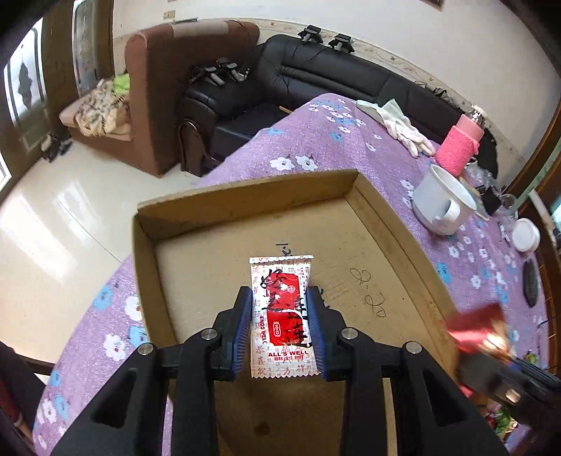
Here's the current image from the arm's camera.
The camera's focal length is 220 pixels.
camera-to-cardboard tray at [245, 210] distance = 6.7 in
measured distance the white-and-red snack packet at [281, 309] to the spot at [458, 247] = 11.3 in
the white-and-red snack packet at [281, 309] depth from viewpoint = 4.4 in
